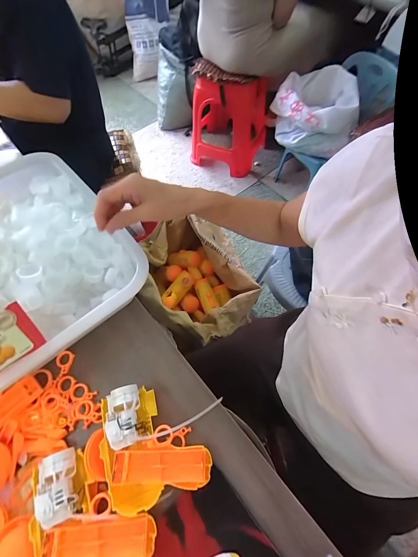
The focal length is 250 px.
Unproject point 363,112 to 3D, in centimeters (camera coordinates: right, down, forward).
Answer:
(74.8, -80.4, 123.4)

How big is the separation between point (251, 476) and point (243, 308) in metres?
0.43

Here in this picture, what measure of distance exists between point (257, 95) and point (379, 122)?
677 mm

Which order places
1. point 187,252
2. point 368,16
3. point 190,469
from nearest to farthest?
point 190,469 → point 187,252 → point 368,16

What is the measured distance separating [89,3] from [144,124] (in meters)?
1.07

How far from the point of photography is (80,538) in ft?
0.92

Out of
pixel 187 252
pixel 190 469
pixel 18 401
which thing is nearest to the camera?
pixel 190 469

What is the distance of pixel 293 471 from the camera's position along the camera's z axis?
1.611 feet

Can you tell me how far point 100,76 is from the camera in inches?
84.57

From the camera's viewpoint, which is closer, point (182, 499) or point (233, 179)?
point (182, 499)

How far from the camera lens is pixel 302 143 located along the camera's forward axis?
1203 mm

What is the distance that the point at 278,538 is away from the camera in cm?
29.4

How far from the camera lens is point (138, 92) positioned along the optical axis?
206.0cm

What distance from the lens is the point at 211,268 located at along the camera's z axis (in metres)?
0.96

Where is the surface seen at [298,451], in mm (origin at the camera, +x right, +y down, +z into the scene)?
(178, 343, 503)

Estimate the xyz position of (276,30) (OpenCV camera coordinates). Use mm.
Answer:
(303, -1105, 1135)

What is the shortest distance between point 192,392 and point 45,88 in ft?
2.91

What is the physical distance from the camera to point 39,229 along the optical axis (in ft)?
1.27

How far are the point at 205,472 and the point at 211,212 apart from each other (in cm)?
33.6

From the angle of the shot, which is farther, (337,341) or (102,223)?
(102,223)

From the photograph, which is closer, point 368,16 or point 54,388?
point 54,388

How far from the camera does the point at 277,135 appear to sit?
1294 millimetres

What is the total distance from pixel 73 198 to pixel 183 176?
1298 mm
